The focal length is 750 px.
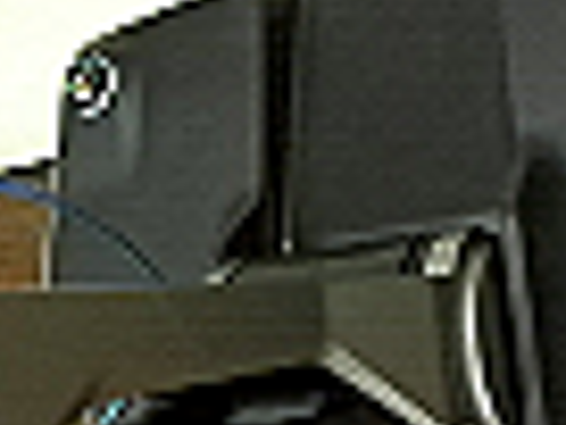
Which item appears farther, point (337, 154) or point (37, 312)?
point (337, 154)

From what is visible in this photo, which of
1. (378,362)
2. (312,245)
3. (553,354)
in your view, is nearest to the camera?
(378,362)

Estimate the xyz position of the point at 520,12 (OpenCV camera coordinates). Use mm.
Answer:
(144, -122, 439)

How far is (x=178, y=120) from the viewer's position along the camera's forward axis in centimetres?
60.7

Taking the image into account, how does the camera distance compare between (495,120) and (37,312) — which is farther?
(495,120)

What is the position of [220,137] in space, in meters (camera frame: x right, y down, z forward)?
(-0.045, -0.057, 0.576)

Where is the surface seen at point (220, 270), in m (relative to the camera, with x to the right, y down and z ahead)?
(-0.036, 0.035, 0.465)

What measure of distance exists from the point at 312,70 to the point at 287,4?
0.060m

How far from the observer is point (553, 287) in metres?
0.397

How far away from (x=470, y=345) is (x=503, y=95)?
18.8 cm

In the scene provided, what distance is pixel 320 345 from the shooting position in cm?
30.2

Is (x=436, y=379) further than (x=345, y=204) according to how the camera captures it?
No

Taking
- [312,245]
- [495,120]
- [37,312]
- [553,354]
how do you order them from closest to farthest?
[37,312]
[553,354]
[495,120]
[312,245]

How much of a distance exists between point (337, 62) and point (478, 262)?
0.841 feet

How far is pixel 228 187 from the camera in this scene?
561 millimetres

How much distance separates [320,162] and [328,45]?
97 mm

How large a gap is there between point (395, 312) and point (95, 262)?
0.360 metres

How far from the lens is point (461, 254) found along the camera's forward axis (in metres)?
0.368

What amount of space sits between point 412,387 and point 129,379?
0.157 m

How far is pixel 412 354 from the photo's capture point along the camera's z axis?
0.341 meters

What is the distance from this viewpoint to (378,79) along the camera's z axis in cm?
54.4

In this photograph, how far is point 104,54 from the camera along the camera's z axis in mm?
655

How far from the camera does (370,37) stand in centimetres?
56.0
